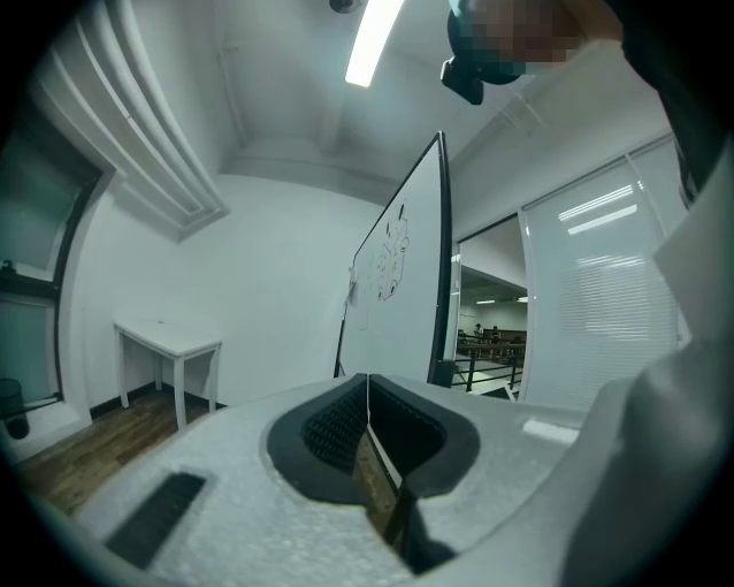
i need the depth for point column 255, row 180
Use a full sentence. The depth of point column 255, row 180 is 5.1 ft.
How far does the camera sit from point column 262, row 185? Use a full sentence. Relative to the camera, point column 262, row 185 sits at a depth of 5.1 ft.
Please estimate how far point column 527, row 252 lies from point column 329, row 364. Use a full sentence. As the crow flies, point column 527, row 252 to point column 329, row 364 is 6.8 ft.
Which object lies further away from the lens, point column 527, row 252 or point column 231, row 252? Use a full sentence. When point column 527, row 252 and point column 231, row 252 are compared by camera distance, the farther is point column 231, row 252.
